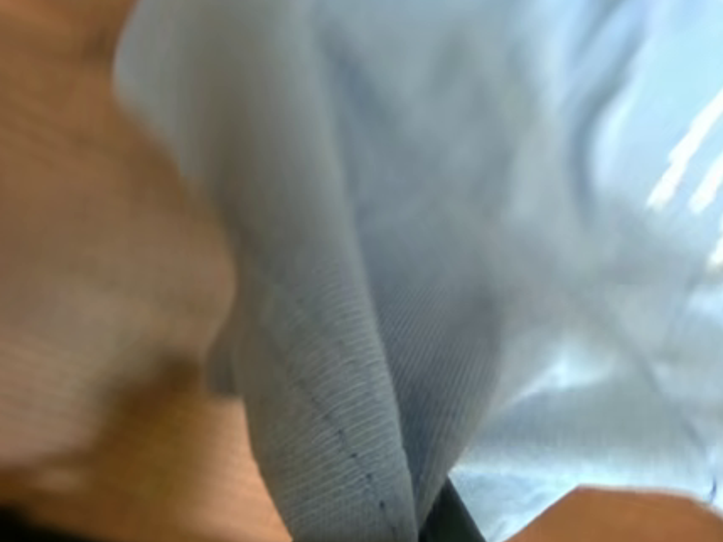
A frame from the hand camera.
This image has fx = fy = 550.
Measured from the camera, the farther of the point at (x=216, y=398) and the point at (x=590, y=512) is the point at (x=590, y=512).
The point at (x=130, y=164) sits 20 cm from the camera.
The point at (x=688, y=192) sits 23 cm from the camera.
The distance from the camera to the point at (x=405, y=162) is 21 cm.
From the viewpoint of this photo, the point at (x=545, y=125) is 21 cm away.
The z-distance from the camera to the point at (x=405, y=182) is 21 cm.
